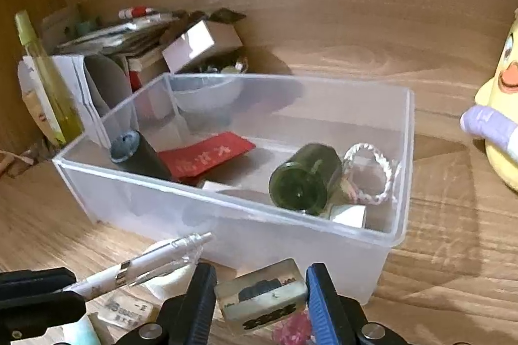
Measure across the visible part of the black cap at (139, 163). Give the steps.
Physical size ≈ 2.1 cm
Opposite edges: (128, 172), (155, 151)
Size in the image = √((155 − 128)² + (172 − 151)²) = 34 px
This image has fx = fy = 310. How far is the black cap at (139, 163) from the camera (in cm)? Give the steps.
Depth = focal length × physical size / size in the image = 310 × 2.1 / 34 = 19.1 cm
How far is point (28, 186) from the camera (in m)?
0.344
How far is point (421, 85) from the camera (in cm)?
30.8
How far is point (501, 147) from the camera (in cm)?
17.2
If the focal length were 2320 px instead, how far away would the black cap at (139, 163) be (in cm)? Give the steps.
Depth = focal length × physical size / size in the image = 2320 × 2.1 / 34 = 143.3 cm
